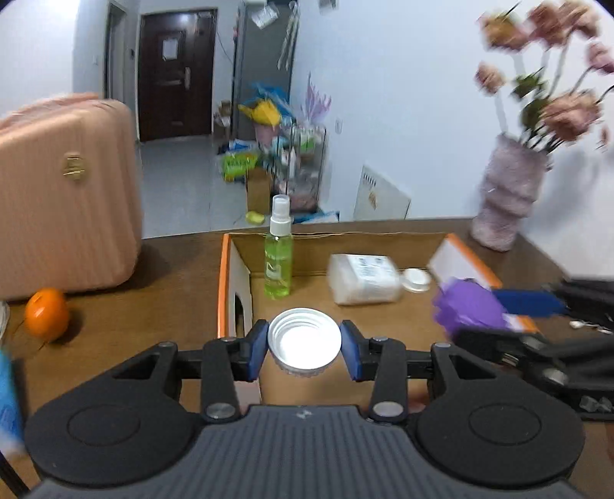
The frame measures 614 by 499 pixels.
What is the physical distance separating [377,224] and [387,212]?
2.560ft

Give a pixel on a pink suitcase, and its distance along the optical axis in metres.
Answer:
[65, 192], 0.222 metres

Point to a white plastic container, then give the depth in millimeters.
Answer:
[365,284], 333 millimeters

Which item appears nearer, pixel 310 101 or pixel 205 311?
pixel 205 311

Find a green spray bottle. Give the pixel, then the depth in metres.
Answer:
(278, 265), 0.322 metres

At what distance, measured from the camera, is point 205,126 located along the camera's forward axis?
395.4 centimetres

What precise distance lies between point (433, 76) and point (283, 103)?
4.937ft

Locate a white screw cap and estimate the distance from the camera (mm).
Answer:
(304, 342), 130 mm

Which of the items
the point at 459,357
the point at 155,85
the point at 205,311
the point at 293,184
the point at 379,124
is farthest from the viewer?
the point at 155,85

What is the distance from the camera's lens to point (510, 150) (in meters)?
0.421

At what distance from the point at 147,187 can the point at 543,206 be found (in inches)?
112.98

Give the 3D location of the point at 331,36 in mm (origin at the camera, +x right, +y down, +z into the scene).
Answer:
(178, -1514, 1552)

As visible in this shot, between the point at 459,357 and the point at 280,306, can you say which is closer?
the point at 459,357

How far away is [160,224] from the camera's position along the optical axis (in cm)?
188.7

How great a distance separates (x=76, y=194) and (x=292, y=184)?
1.845 metres

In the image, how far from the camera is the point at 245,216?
2.063m

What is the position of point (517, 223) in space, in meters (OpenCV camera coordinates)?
(0.451, -0.069, 0.486)

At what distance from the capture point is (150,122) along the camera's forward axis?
3.580 metres

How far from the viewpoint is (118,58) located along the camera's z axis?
232.0 centimetres

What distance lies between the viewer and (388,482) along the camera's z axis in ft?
0.118

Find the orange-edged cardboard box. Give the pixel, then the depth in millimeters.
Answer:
(226, 280), 267 millimeters

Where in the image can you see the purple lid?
(470, 307)

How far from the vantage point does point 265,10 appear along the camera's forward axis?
1934 millimetres
